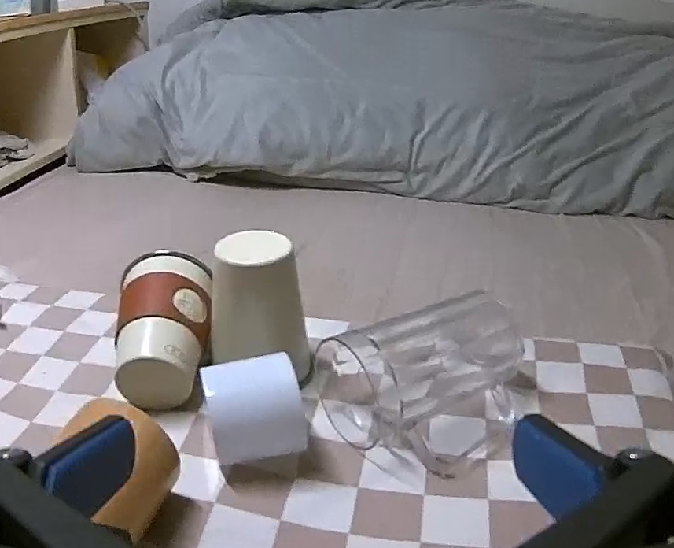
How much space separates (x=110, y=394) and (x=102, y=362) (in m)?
0.045

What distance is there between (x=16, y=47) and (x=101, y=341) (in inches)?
38.03

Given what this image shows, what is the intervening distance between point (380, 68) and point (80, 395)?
0.830 meters

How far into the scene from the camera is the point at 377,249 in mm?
822

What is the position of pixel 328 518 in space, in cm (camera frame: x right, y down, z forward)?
(-0.5, 14.0, 31.6)

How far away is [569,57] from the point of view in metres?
1.054

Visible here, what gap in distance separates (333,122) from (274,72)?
158 mm

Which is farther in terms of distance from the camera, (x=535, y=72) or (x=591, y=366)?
(x=535, y=72)

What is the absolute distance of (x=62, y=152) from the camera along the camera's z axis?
3.608 feet

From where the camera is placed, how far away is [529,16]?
1.123m

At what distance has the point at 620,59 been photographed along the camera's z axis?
1.038 metres

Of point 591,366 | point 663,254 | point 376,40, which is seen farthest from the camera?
point 376,40

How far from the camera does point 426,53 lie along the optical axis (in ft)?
3.460

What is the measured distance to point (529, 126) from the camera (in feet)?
3.198

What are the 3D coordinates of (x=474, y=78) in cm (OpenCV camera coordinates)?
(25.3, -35.9, 101.6)

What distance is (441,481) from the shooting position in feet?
1.121

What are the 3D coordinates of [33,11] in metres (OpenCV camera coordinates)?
(-0.808, -0.701, 1.299)

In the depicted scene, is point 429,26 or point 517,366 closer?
point 517,366

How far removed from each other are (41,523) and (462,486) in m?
0.311

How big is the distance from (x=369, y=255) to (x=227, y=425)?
502 mm

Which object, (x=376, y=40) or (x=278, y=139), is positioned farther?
(x=376, y=40)

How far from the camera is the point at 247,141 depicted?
3.296 feet

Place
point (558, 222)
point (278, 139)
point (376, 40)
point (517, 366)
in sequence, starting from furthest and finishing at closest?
point (376, 40), point (278, 139), point (558, 222), point (517, 366)
